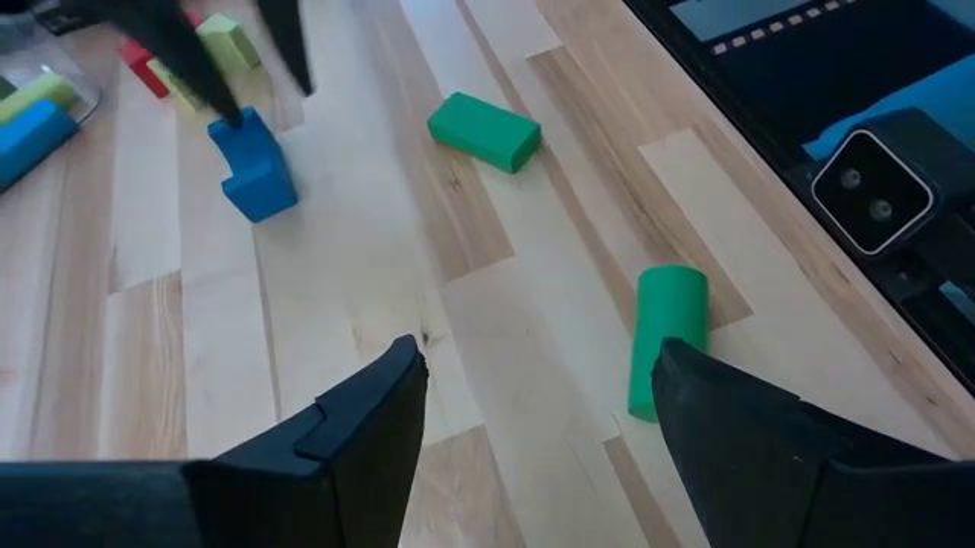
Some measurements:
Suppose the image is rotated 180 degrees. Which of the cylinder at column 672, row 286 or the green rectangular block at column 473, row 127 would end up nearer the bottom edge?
the green rectangular block
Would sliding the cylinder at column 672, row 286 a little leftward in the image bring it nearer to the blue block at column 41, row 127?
yes
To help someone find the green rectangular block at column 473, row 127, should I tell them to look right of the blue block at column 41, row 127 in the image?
yes
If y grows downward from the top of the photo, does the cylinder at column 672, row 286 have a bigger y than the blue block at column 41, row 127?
yes
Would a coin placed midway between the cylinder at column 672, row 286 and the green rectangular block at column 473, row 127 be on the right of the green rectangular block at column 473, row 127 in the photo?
yes
